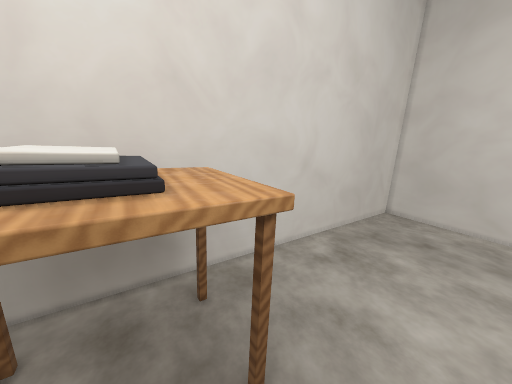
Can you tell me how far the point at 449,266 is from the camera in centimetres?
131.7

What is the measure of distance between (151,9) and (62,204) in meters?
0.891

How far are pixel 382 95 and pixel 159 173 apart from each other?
203.9cm

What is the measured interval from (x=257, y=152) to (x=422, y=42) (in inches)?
83.80

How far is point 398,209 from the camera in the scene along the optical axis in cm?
227.9

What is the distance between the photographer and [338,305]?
3.106 feet

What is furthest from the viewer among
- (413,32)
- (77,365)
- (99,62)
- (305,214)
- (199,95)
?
(413,32)

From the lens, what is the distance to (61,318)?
0.812 m

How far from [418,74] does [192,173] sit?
2.506 metres

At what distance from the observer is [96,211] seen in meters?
0.291

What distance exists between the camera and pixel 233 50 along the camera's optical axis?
3.345ft

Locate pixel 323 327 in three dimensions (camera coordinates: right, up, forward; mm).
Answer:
(271, -543, 827)

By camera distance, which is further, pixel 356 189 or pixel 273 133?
pixel 356 189

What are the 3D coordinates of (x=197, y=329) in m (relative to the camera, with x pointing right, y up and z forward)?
(-0.225, -0.528, 0.792)

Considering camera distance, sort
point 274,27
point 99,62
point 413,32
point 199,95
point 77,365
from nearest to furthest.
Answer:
point 77,365 < point 99,62 < point 199,95 < point 274,27 < point 413,32

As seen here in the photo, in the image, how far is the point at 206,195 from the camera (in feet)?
1.334

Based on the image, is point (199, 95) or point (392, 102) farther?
point (392, 102)

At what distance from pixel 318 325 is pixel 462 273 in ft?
3.534

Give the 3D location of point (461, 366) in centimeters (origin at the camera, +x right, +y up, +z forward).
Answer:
(69.8, -59.3, 70.1)

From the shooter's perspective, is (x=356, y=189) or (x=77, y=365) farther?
(x=356, y=189)

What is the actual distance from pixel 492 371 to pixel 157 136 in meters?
1.506

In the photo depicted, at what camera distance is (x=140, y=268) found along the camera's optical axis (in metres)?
0.991

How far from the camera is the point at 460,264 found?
1.347m
